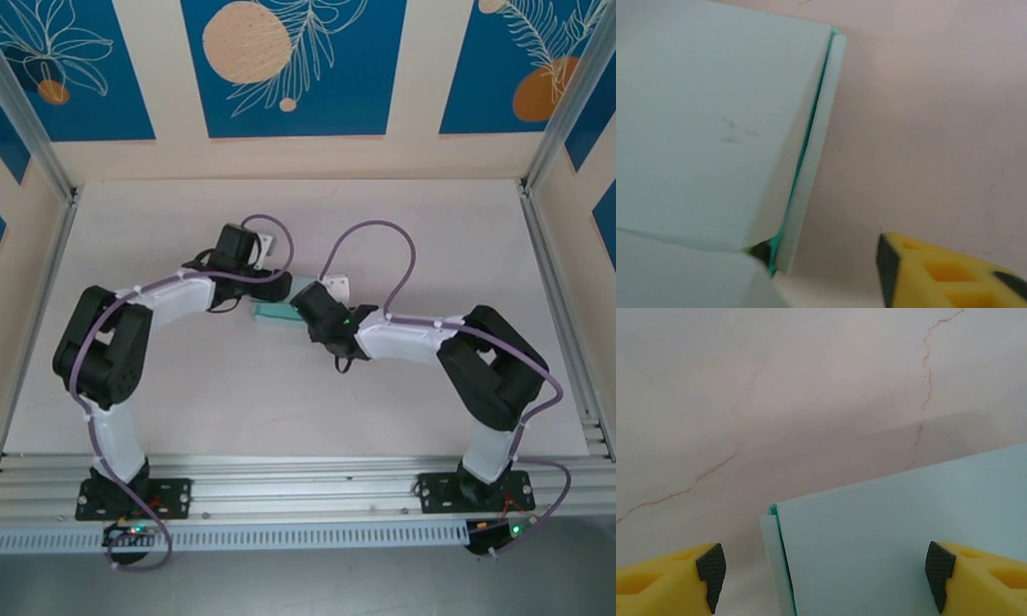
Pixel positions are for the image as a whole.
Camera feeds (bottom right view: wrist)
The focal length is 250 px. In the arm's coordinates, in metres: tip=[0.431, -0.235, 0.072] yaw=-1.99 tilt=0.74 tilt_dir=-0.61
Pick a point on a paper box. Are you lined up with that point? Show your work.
Paper box: at (905, 520)
Spot straight below the gripper: (821, 553)
Gap right in the image ~ 0.038 m
Gap up in the image ~ 0.014 m
Image right, in the arm's axes = (cos(yaw), sin(yaw)) = (cos(-1.99), sin(-1.99)) = (-0.407, -0.913)
Image up, in the arm's axes = (-sin(yaw), cos(yaw)) = (0.913, -0.407)
Move = gap right * image right + gap up * image up = 0.038 * (-0.407, -0.913) + 0.014 * (0.913, -0.407) = (-0.003, -0.040) m
Target = tip + move = (0.431, -0.235) + (-0.003, -0.040) = (0.428, -0.275) m
Length of the move = sqrt((-0.003)**2 + (-0.040)**2) = 0.040 m
Lined up (within 0.02 m)? 0.040 >= 0.02, so no
